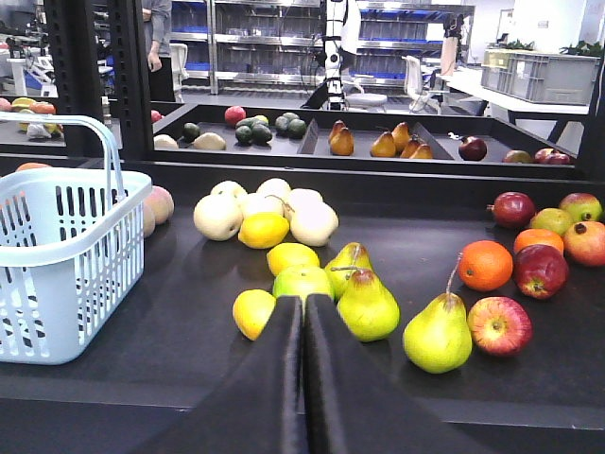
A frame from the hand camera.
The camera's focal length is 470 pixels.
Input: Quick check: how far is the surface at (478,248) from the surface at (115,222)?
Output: 19.7 in
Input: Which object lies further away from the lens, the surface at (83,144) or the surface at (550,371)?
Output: The surface at (83,144)
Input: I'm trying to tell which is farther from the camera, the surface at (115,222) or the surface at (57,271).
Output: The surface at (115,222)
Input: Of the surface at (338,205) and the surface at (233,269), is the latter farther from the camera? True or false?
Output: False
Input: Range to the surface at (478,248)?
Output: 27.2 in
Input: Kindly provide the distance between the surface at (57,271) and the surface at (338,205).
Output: 26.0 in
